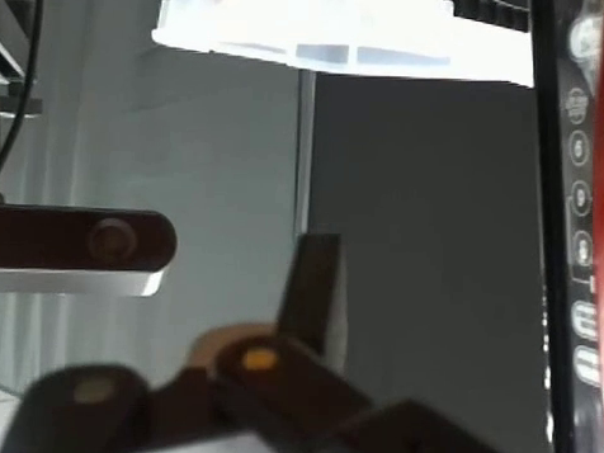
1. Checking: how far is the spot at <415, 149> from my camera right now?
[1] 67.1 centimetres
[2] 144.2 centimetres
[2] 144.2 centimetres
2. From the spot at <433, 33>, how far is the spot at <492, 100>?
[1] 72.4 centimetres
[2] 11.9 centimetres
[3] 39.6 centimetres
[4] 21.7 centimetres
[1] 72.4 centimetres
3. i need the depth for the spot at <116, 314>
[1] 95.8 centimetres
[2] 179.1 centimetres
[2] 179.1 centimetres
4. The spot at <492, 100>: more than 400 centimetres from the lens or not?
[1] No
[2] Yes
[1] No
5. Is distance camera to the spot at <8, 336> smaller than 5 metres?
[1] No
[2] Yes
[2] Yes
